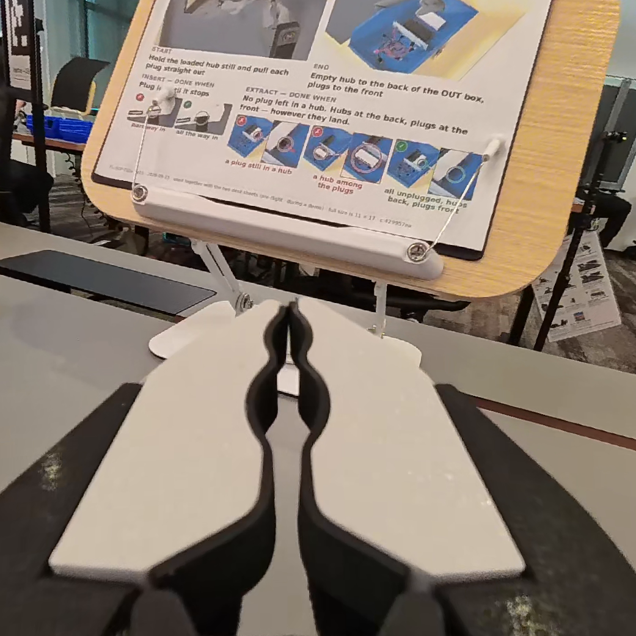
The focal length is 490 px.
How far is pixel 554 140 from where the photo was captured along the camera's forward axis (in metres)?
0.312

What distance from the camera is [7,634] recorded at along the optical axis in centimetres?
5.3

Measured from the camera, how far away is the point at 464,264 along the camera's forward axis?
0.305 metres

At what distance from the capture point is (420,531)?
6.8 cm

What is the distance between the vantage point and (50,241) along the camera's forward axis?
0.683m
